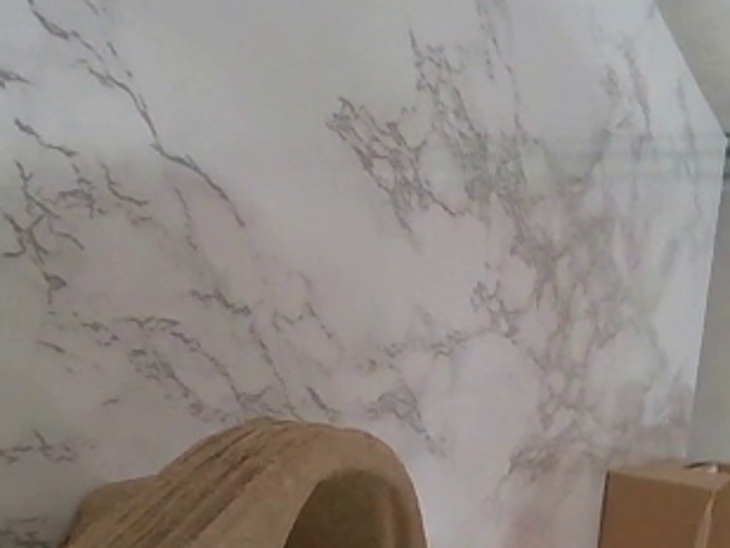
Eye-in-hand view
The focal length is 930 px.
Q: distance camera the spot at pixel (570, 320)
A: The camera is 46.5cm from the spot at pixel (570, 320).
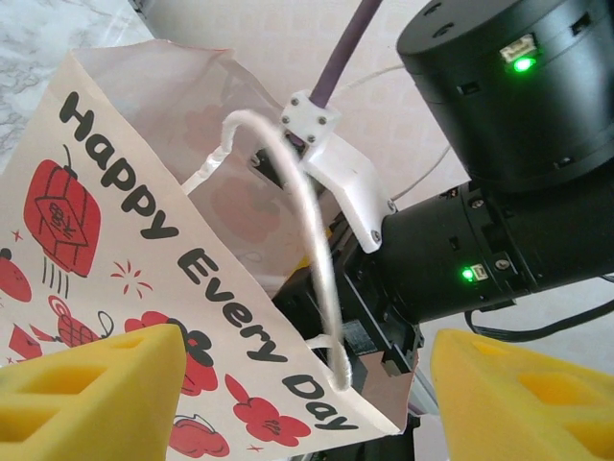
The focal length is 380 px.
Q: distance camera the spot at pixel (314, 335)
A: The camera is 16.4cm from the spot at pixel (314, 335).
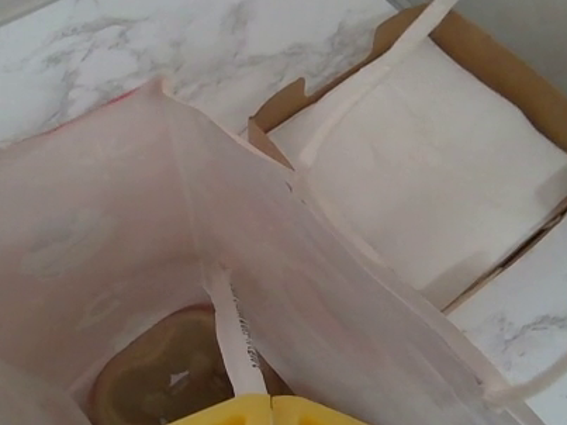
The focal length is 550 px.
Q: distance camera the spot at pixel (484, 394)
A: The camera is 14.3cm from the spot at pixel (484, 394).
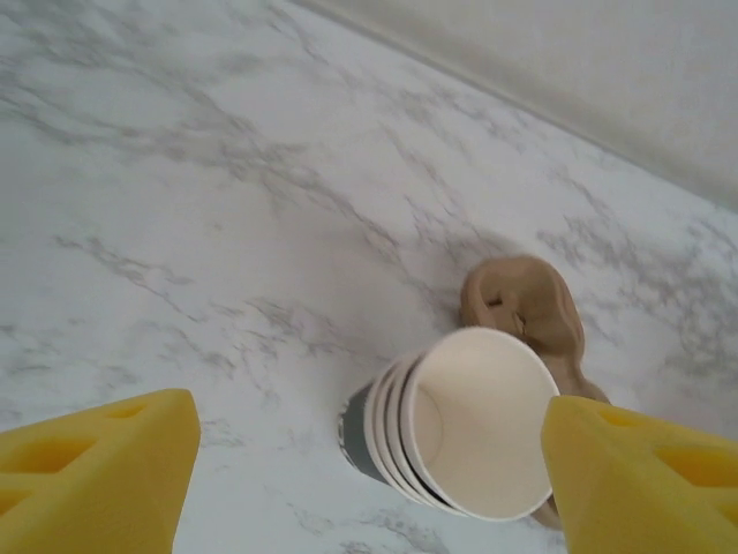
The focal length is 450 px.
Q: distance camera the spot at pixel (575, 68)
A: The camera is 51.4cm from the spot at pixel (575, 68).
